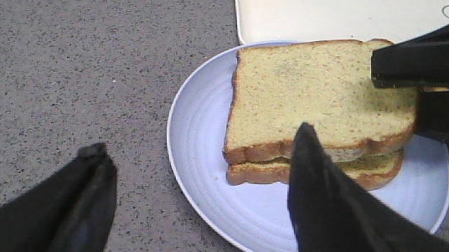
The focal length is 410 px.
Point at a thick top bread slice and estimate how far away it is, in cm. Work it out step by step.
Position in the image: (317, 84)
Edge pixels: (231, 103), (417, 98)
Span in pixels = sqrt((417 - 231)^2 + (103 - 98)^2) = 186 px
Actual span: about 13.9 cm
Distance = focal length * actual span / span in pixels = 410 * 13.9 / 186 = 30.6 cm
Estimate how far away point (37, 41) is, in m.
0.45
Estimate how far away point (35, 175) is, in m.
0.33
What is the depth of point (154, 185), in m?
0.33
